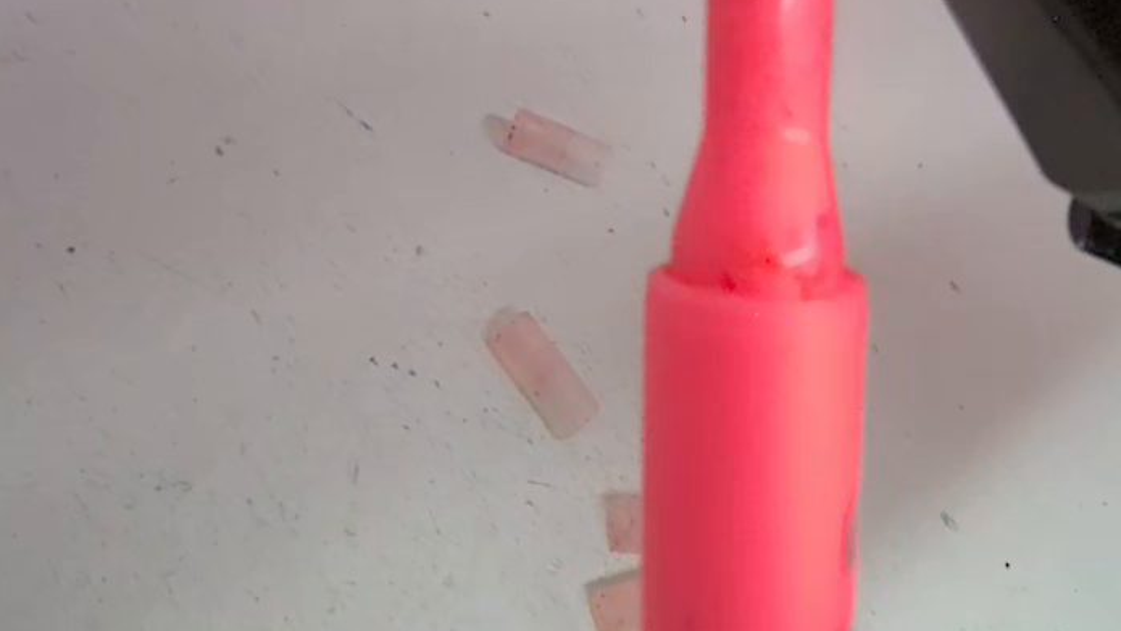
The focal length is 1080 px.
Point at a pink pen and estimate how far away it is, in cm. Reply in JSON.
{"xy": [757, 304], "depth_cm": 6.7}
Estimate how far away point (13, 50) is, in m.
0.301
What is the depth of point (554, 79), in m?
0.421
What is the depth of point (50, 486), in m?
0.241
